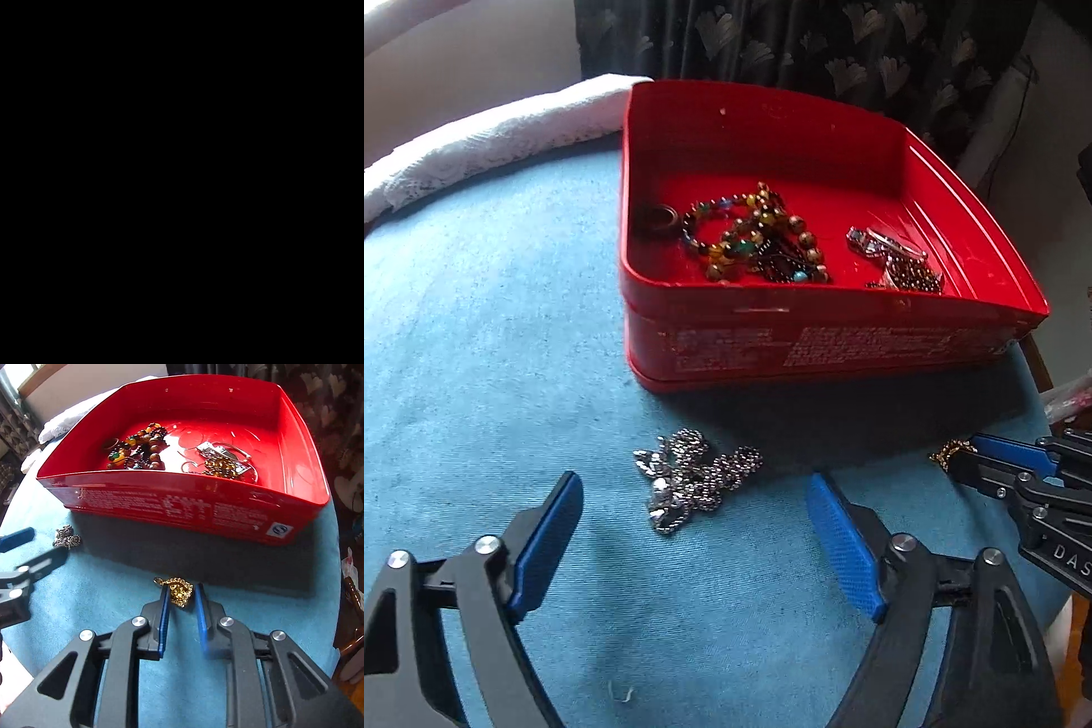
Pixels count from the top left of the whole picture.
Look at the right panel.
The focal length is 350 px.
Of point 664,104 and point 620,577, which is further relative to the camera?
point 664,104

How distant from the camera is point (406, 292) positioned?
0.146 meters

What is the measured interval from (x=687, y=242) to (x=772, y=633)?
0.646 ft

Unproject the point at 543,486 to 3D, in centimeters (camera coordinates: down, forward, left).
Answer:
(4.9, 11.8, 7.4)

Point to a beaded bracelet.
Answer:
(752, 236)

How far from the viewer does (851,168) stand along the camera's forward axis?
28.4cm

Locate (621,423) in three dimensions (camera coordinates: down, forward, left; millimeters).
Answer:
(25, 137, 44)

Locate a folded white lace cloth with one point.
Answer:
(483, 151)

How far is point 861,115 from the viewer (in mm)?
233

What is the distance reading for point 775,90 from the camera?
214mm

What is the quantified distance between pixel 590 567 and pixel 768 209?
195 mm

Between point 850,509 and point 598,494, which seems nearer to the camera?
point 850,509

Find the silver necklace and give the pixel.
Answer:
(693, 485)

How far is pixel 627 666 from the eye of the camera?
0.290 ft

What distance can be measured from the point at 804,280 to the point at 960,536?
6.45 inches

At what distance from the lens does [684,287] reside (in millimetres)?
90

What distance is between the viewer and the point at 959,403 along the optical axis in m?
0.176

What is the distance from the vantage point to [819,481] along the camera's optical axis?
107 millimetres

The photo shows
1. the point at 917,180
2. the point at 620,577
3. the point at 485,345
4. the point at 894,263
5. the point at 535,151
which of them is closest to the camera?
the point at 620,577

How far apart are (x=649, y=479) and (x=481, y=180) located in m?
0.285
